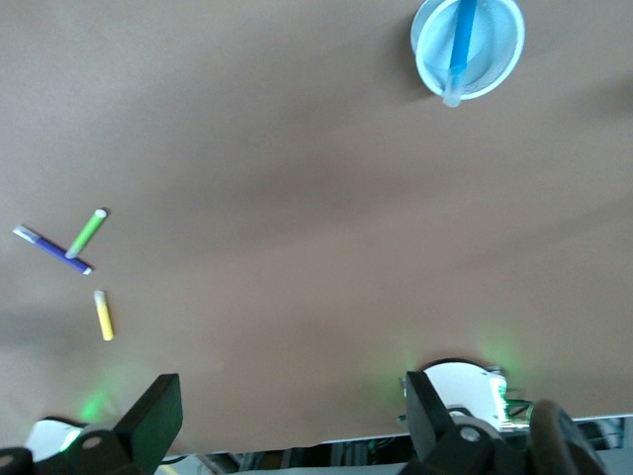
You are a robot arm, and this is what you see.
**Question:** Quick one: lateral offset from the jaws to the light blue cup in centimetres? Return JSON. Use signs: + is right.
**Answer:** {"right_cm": 18.8}

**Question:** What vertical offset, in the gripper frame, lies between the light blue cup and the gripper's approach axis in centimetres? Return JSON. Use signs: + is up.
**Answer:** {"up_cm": 23.0}

